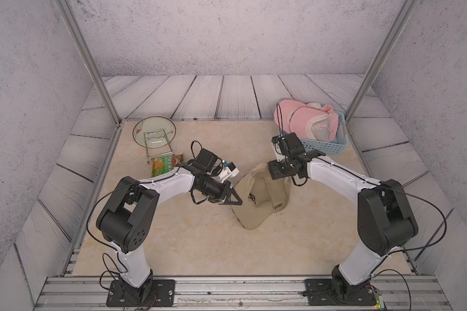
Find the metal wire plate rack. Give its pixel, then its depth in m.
(148, 156), 1.059 m
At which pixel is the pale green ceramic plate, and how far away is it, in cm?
(154, 131), 101.1 cm
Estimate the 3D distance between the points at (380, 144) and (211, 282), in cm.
86.3
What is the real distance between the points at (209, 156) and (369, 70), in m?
0.810
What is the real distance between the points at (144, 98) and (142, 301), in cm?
83.0
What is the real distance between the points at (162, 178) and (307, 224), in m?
0.593
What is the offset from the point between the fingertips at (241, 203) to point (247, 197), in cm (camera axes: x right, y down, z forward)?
2.3, -1.4, 3.0
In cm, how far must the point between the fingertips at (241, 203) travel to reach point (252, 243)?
15.0
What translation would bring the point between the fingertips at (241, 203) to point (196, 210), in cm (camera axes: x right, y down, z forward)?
-16.2, 5.1, 9.2
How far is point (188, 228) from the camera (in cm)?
88.4
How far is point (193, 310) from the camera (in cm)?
71.9
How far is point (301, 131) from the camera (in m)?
1.101
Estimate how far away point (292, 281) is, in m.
0.778
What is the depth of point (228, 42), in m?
0.969
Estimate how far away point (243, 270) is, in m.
0.792
